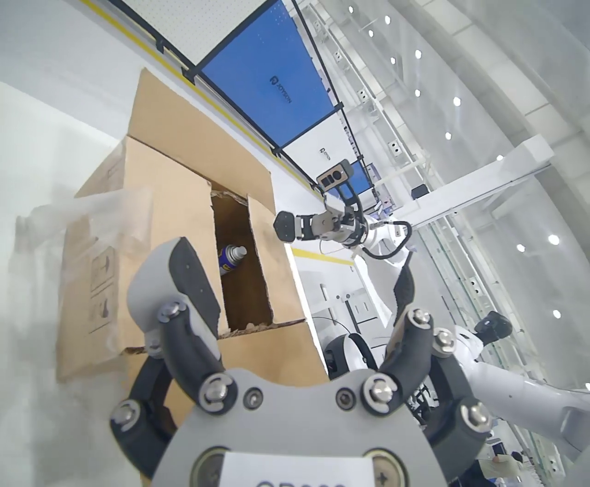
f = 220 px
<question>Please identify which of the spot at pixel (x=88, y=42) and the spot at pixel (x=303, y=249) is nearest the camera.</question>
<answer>The spot at pixel (x=88, y=42)</answer>
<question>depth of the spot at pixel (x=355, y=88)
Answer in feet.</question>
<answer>~18.6 ft</answer>
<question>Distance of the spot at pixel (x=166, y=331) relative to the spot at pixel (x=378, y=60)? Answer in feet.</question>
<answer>~25.8 ft</answer>
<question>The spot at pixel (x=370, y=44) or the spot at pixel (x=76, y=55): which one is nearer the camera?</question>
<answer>The spot at pixel (x=76, y=55)</answer>
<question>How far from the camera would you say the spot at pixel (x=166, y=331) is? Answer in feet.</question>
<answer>~0.2 ft</answer>
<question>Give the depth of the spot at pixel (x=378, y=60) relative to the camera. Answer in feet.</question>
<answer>~18.8 ft</answer>
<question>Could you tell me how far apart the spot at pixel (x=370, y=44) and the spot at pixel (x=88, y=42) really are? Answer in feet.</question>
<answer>~22.7 ft</answer>
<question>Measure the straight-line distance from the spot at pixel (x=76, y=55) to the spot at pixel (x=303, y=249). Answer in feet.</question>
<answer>~8.0 ft</answer>
